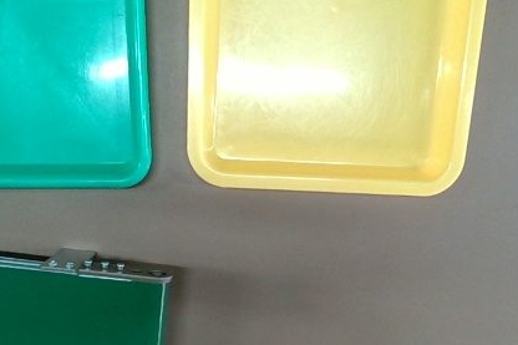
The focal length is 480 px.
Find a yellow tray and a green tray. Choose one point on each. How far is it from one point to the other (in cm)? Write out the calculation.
Yellow tray: pixel (338, 57), depth ≈ 46.0 cm
Green tray: pixel (8, 57), depth ≈ 44.8 cm
Offset across the image ≈ 31.1 cm
Depth offset = 46.0 - 44.8 = 1.2 cm
Distance = √(offset across the image² + depth offset²) = √(31.1² + 1.2²) = 31.1 cm
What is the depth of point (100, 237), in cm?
48.8
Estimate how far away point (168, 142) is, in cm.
47.0
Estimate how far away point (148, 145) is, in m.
0.454
